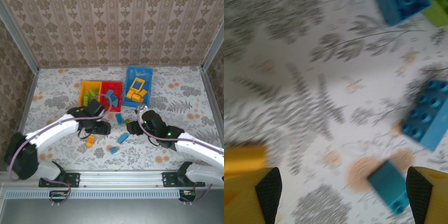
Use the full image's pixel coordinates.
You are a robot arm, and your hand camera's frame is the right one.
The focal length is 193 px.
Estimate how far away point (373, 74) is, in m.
0.177
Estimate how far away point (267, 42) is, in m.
0.151
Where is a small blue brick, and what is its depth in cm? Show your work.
Location: (390, 185)
Edge pixels: (380, 197), (403, 178)
Size in pixels = √((403 − 380)² + (197 − 178)²) = 30 px
Physical size ≈ 2.8 cm
Depth = focal length × physical size ÷ size in pixels = 193 × 2.8 ÷ 30 = 18.0 cm
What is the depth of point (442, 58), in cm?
19.1
